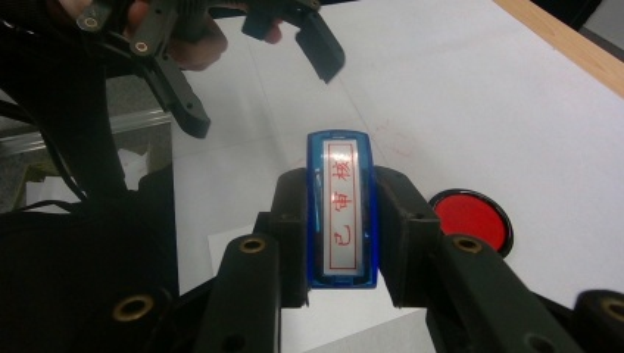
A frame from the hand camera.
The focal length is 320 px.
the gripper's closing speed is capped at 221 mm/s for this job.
[request] Which is the closer of the two, pixel x=539, y=209 or pixel x=218, y=108? Tell me briefly.
[reply] I'd say pixel x=539, y=209.
[request] Where along the depth axis is pixel x=21, y=234, counting from the camera? Tell me briefly.
[reply] Around 10.0 in.
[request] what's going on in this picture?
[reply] a dark gripper is holding a small object over a white tabletop, with a second dark gripper and someone's hand near the top left.
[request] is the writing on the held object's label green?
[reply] no, the writing on the label is red.
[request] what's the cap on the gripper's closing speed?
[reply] it's capped at 221 mm/s.
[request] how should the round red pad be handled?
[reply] hold it by its dark rim and avoid touching the red surface, since it may be inky.
